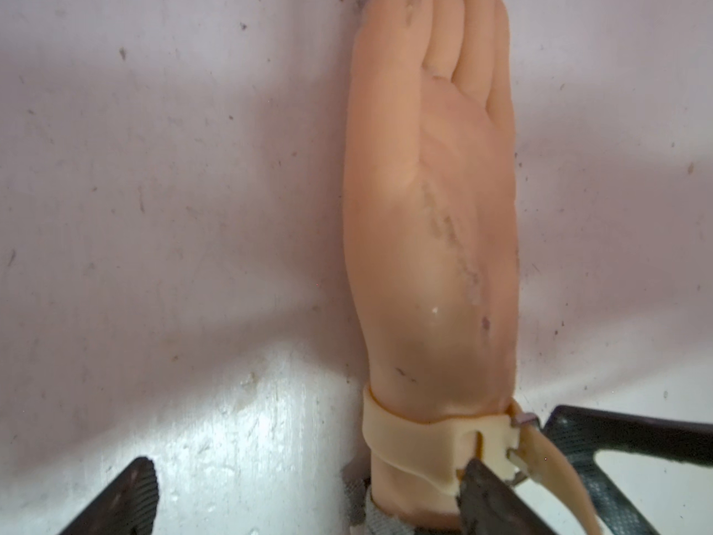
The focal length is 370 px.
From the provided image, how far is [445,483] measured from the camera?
4.44 inches

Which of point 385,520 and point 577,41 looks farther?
point 577,41

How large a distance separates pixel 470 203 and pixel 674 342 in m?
0.238

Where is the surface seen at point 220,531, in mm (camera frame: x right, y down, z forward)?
(-47, 85, 121)

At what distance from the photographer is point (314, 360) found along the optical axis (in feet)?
0.439

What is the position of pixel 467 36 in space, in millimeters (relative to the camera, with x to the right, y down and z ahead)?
(34, -69, 126)

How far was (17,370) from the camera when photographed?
8.5cm

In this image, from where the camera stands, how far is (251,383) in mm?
122

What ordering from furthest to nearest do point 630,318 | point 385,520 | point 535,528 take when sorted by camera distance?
1. point 630,318
2. point 385,520
3. point 535,528

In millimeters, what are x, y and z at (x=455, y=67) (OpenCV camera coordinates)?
(30, -60, 125)

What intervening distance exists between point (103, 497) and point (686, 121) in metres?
0.323

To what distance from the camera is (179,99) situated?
0.098m

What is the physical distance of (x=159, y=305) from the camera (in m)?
0.102

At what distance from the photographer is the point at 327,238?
5.08 inches

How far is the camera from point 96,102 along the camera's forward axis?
0.087 metres

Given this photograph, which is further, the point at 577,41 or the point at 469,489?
the point at 577,41

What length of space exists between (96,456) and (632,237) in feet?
0.888

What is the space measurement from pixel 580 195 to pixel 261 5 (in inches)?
6.66

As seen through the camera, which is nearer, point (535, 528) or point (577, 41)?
point (535, 528)

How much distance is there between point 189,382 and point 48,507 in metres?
0.049

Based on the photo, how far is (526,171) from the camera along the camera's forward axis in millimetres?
177

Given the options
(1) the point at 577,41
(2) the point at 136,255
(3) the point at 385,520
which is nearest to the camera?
(2) the point at 136,255

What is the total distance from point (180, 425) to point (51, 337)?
0.045 m
